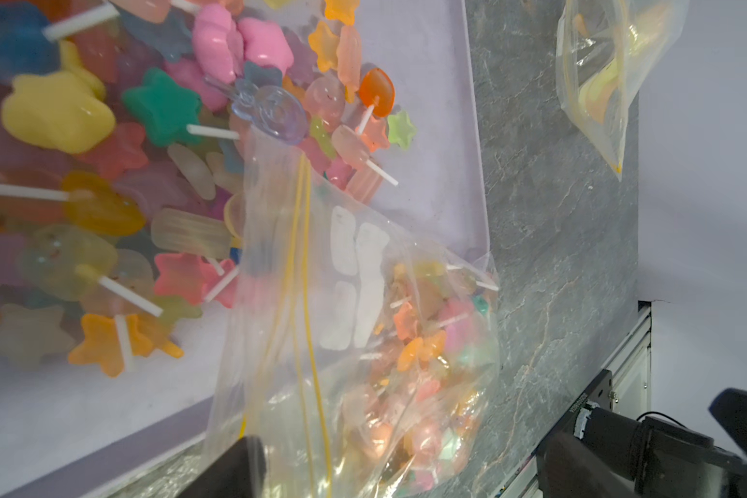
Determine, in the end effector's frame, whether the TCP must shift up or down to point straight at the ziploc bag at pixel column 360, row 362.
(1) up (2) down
(2) down
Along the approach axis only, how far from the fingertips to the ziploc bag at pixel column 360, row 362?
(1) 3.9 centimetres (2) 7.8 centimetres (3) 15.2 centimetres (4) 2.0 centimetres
(2) 7.8 centimetres
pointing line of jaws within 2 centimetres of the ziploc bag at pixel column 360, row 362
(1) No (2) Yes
(1) No
